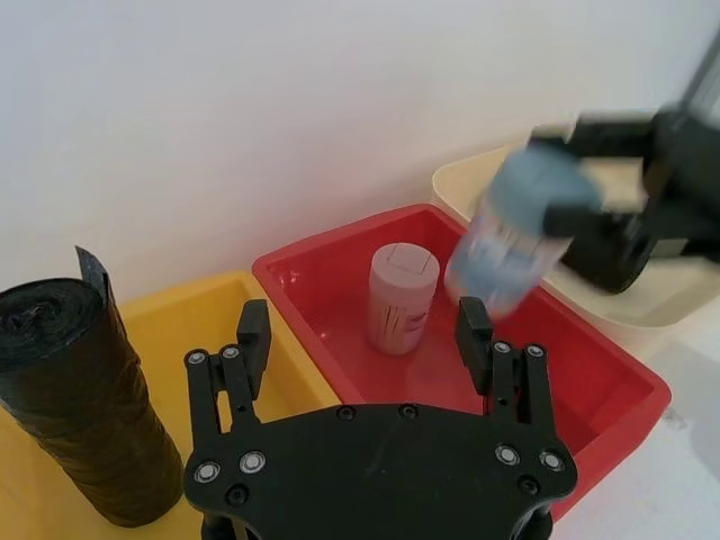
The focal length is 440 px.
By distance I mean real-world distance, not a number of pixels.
Estimate the distance that separates the point at (669, 313) and the point at (149, 253).
Answer:
46.7cm
Of the two, the point at (126, 394) and the point at (149, 253), which is closest to the camera?
Answer:
The point at (126, 394)
between the point at (669, 313) and the point at (356, 441) which is further from camera
Answer:
The point at (669, 313)
Given the point at (656, 318) and the point at (642, 46), return the one farther from the camera.
Answer:
The point at (642, 46)
